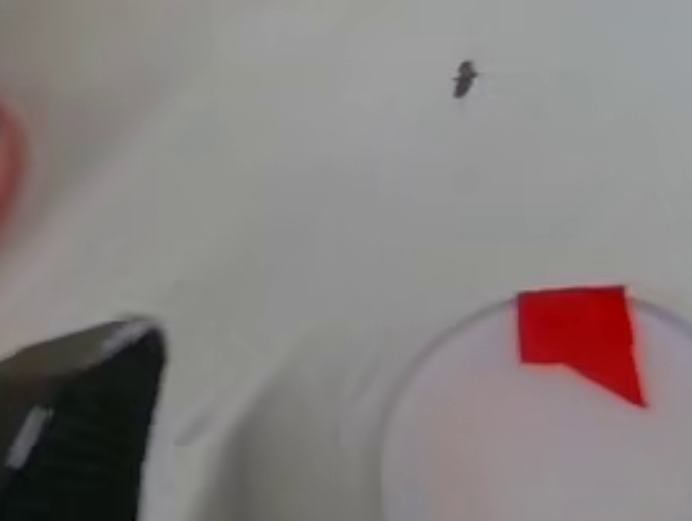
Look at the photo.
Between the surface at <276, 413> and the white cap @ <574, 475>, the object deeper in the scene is the surface at <276, 413>.
